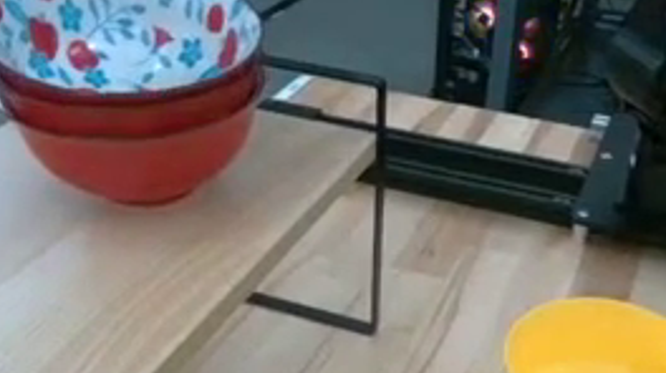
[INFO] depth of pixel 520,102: 2297 mm
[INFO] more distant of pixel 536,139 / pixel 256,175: pixel 536,139
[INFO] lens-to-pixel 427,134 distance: 770 mm
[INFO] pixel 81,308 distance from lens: 341 mm
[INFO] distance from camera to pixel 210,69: 433 mm
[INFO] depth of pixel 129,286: 353 mm
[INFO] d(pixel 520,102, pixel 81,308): 2074 mm
